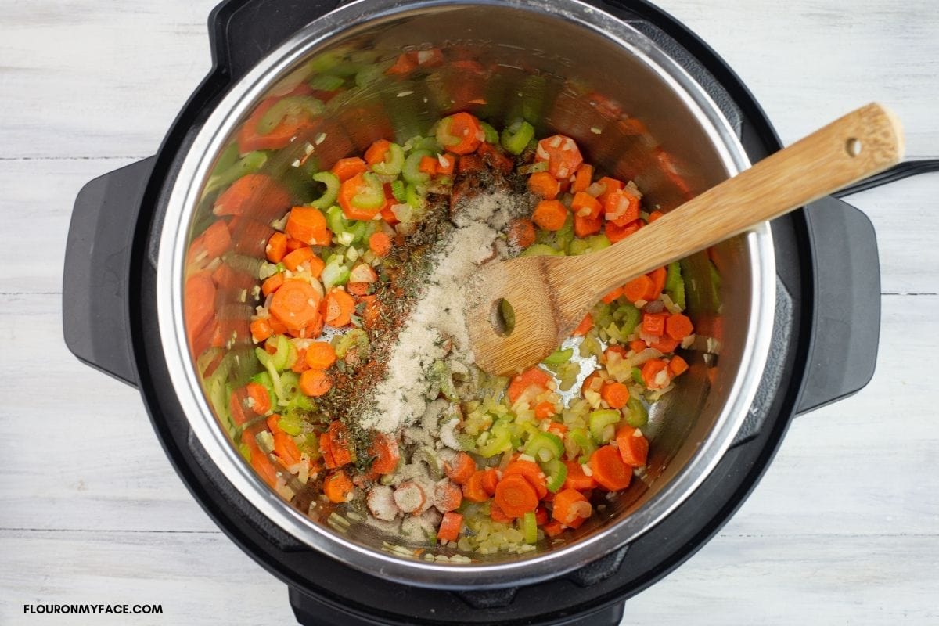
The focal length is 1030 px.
The picture puts the wooden spatula at a depth of 38.4 centimetres.
